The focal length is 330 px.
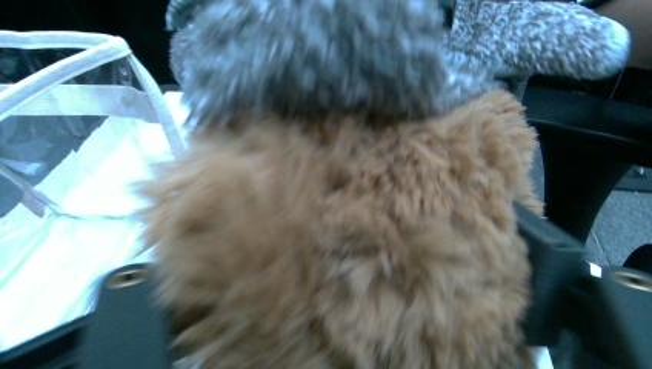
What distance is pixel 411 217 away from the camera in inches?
2.78

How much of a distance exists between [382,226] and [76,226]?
0.413m

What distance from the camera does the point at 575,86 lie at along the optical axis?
1.359ft

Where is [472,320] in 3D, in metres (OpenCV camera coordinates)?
(0.030, 0.028, 0.068)

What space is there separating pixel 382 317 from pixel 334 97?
0.049 meters

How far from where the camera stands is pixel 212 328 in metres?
0.063

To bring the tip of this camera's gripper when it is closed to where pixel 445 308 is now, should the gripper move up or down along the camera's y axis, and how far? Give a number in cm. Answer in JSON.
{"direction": "down", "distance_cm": 1.8}

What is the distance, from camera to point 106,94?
26.0 cm

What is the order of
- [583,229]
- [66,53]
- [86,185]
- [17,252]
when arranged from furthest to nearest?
1. [583,229]
2. [86,185]
3. [17,252]
4. [66,53]

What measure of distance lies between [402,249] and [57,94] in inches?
12.16

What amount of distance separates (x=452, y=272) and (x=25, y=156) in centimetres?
38.5

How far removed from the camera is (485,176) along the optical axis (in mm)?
78

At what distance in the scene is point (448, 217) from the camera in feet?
0.237

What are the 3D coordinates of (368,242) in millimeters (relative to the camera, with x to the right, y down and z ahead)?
(9, 12, 69)

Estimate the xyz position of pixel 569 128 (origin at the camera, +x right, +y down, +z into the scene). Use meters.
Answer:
(0.265, -0.061, 0.361)

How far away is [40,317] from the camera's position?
295 millimetres

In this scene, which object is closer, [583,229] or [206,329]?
[206,329]

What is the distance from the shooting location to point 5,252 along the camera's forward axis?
0.345 metres

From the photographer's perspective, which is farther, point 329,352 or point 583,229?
point 583,229

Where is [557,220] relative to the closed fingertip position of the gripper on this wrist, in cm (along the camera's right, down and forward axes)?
(31.5, 4.3, 35.2)

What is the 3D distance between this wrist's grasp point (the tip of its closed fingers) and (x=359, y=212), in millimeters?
43

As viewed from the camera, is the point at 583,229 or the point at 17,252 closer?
the point at 17,252

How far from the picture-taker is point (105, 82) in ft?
0.827

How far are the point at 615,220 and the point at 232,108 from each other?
4.452ft

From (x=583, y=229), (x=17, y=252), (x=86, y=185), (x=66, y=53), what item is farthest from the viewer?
(x=583, y=229)

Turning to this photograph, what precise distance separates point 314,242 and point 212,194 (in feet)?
0.075

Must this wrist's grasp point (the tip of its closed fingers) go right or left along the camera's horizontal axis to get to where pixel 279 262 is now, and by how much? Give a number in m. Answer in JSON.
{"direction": "left", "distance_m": 0.019}
